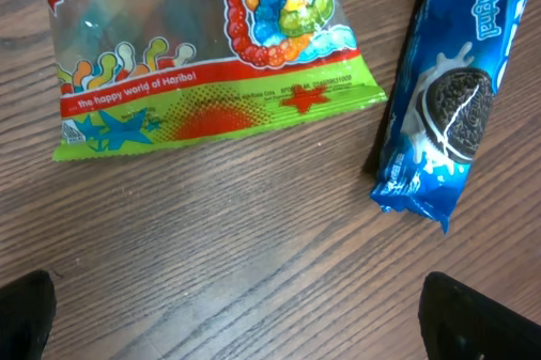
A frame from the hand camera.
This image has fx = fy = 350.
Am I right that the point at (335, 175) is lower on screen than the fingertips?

No.

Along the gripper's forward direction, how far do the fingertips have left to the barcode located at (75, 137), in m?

~0.080 metres.

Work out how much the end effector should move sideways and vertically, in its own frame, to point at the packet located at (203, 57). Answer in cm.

Left: 1.1 centimetres; up: 5.1 centimetres.

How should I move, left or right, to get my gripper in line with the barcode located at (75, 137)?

Left.

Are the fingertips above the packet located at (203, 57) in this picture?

No.

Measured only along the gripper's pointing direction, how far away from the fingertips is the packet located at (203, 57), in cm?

~7.3 centimetres.

